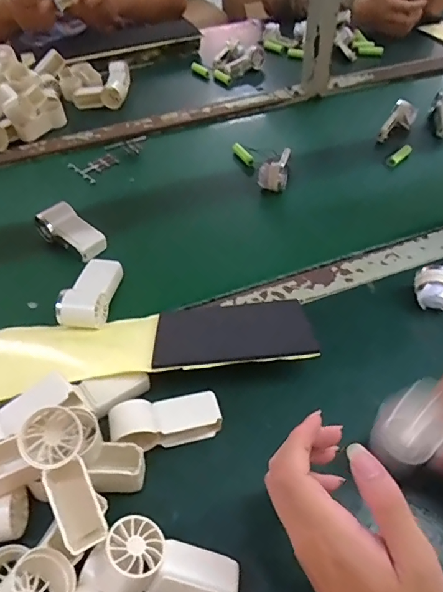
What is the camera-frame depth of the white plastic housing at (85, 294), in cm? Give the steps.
Edges: (101, 259), (75, 328)
Actual size across the line of sight ≈ 8.4 cm
Apparent size = √((101 - 75)² + (328 - 259)²) = 74 px
Focal length ≈ 450 px
Depth = focal length × actual size / apparent size = 450 × 8.4 / 74 = 51.1 cm
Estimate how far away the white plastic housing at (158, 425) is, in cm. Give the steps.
Edges: (109, 429), (222, 416)
Actual size across the line of sight ≈ 9.9 cm
Apparent size = √((222 - 109)² + (429 - 416)²) = 114 px
Depth = focal length × actual size / apparent size = 450 × 9.9 / 114 = 39.1 cm
